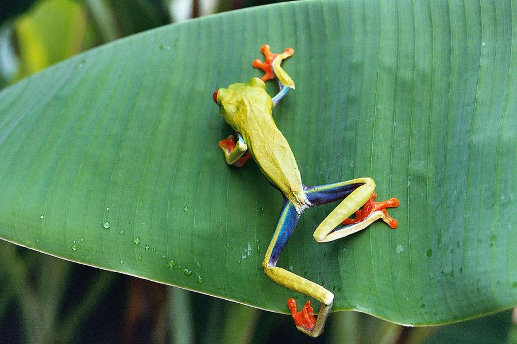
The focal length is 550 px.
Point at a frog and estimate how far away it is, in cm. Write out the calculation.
Location: (288, 182)
Opposite edges: (254, 60), (323, 329)
Size in the image = √((323 - 254)² + (329 - 60)²) = 278 px
True size ≈ 10.5 cm
Distance from the camera = focal length · true size / size in the image = 550 · 10.5 / 278 = 20.8 cm
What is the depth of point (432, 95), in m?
0.203
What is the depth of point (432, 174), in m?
0.197
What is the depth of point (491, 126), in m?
0.191
